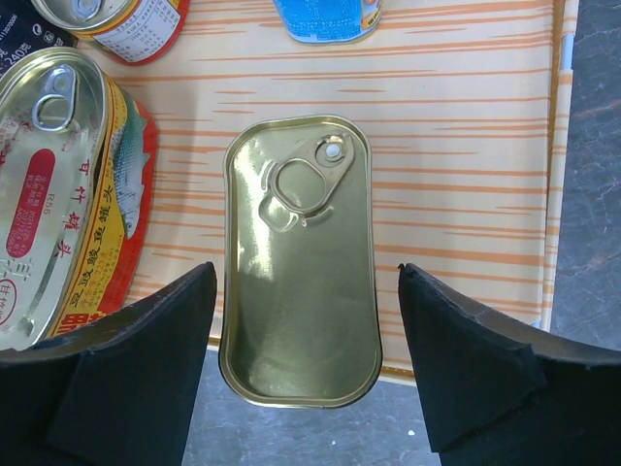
* **viewer distance to the blue tin located at (x=325, y=19):** 17.2 cm.
* **distance pixel (x=95, y=427) to the desk located at (x=466, y=146):** 16.7 cm.
* **shallower of the oval gold-red tin located at (x=58, y=194) and pixel (x=188, y=299):** Pixel (x=188, y=299).
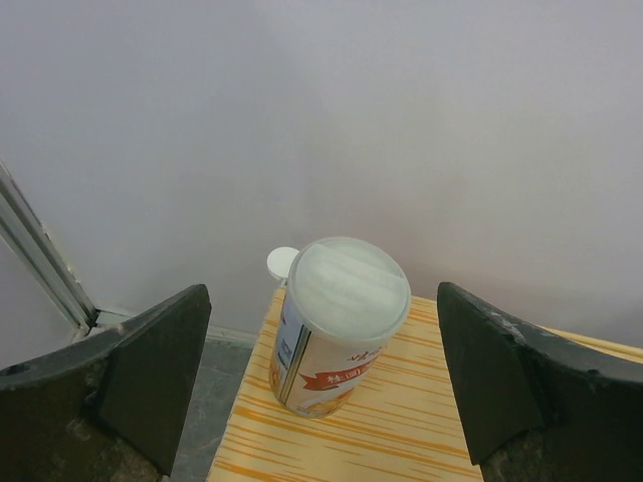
* **viewer distance to the tall white-lidded can located at (x=342, y=321):** 19.8 cm.
* **distance the tall white-lidded can located at (x=342, y=321) to pixel (x=424, y=363):** 15.1 cm.
* **shallower of pixel (x=47, y=456) and pixel (x=424, y=363):** Pixel (x=47, y=456).
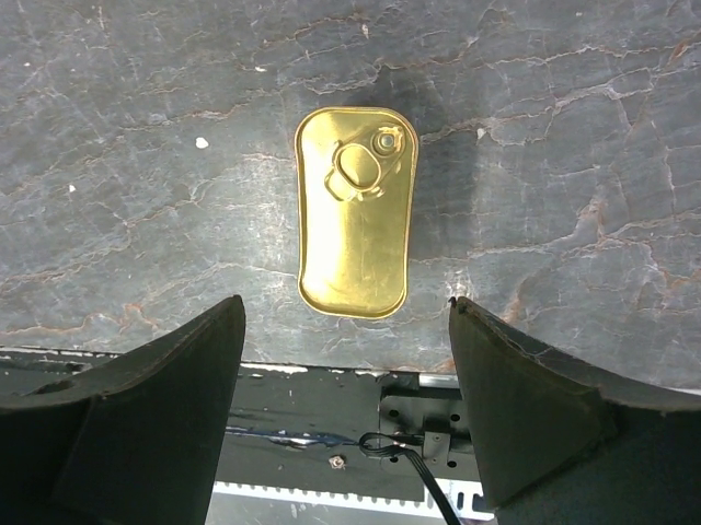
* **viewer distance to the floor located at (x=131, y=164):** 26.2 cm.
* **distance pixel (x=251, y=326) to the floor located at (x=131, y=164):** 12.7 cm.
* **shallower of pixel (x=300, y=373) and the gold tin located at (x=356, y=213):** The gold tin located at (x=356, y=213).
